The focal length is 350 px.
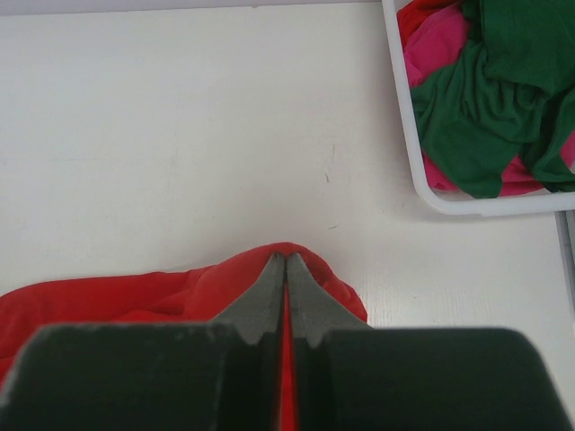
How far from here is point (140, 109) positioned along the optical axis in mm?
518

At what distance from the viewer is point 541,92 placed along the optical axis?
353 mm

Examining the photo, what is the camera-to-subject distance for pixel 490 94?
1.191ft

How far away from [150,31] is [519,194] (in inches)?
22.91

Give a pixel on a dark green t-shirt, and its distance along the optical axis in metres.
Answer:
[485,99], 0.370 metres

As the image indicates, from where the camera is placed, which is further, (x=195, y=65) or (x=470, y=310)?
(x=195, y=65)

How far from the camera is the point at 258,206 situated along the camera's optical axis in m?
0.47

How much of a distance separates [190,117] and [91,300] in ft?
0.93

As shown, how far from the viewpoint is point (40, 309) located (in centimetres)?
44.4

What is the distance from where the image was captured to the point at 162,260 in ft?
1.52

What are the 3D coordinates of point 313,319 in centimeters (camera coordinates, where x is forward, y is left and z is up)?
(8.0, -0.6, -2.2)

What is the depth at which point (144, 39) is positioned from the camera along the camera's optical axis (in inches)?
21.44

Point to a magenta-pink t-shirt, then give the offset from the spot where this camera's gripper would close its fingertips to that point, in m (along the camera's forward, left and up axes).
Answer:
(436, 45), offset (0.242, -0.168, 0.215)

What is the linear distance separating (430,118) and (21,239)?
0.56 metres

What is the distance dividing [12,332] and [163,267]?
199 mm

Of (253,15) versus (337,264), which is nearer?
(337,264)

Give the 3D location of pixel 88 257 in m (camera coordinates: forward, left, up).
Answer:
(0.472, 0.271, -0.050)

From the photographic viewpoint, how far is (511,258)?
437 mm

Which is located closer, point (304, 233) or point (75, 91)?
point (304, 233)
